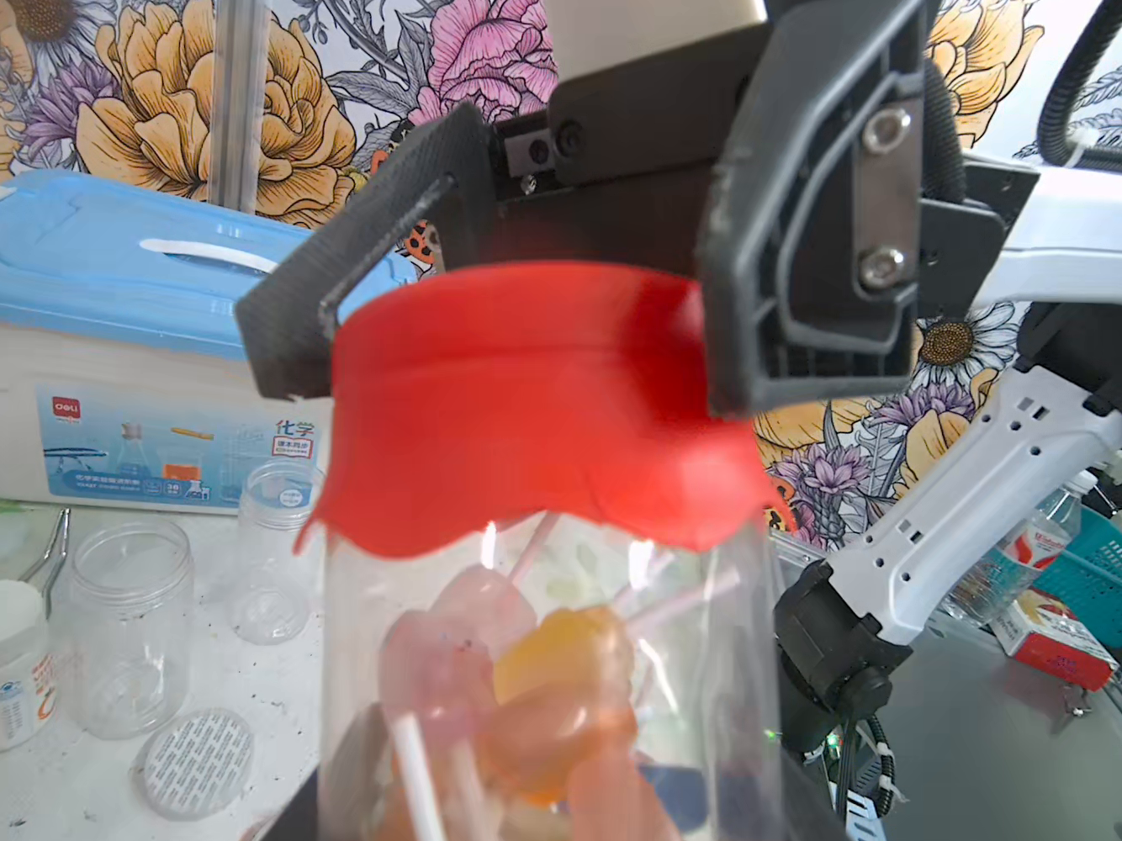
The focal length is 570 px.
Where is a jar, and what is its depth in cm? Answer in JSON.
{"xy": [128, 610], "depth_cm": 28.8}
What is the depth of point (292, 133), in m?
0.704
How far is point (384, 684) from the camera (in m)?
0.063
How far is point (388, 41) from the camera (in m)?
0.643
